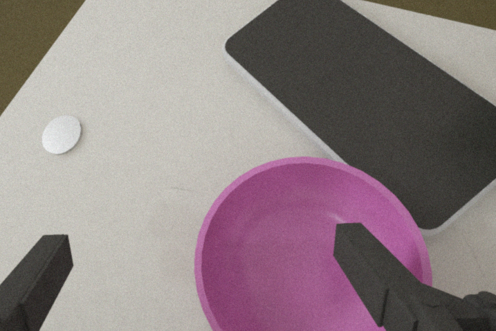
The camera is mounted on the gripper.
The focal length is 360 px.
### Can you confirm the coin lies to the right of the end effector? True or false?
false

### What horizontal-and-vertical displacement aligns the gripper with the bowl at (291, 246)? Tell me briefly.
Just 1.6 inches right and 0.6 inches down.

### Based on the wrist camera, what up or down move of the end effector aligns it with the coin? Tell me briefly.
A correction of 0.7 inches up.

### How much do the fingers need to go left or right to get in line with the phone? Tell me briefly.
Approximately 3.3 inches right.

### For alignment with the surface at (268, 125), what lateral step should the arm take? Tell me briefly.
About 1.4 inches right.

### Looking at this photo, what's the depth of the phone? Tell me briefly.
Around 6.9 inches.

